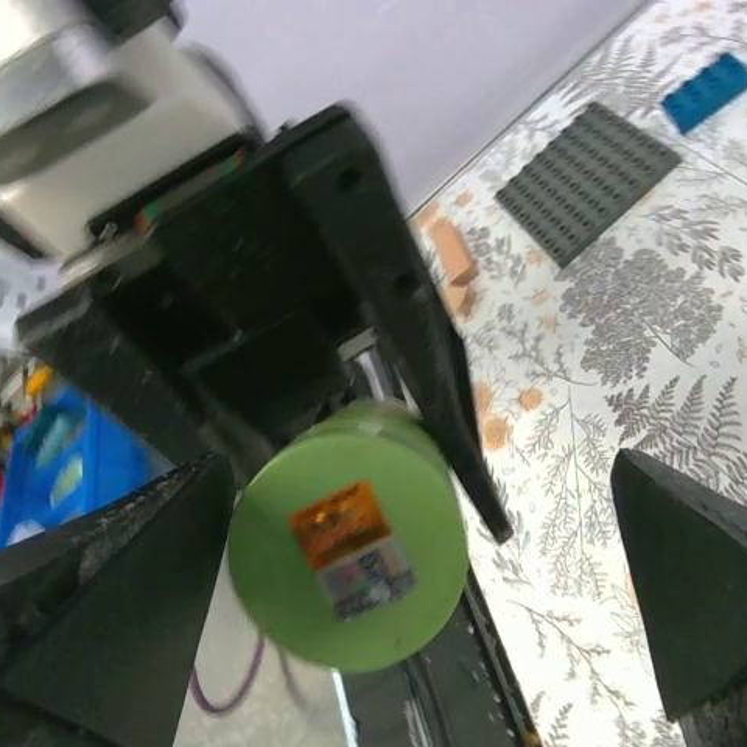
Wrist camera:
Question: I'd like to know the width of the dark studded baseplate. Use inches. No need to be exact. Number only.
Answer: 5

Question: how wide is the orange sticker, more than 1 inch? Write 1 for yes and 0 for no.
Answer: 0

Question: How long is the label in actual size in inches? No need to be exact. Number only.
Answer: 1

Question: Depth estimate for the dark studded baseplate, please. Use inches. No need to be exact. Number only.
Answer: 23

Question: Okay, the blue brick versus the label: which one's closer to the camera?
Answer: label

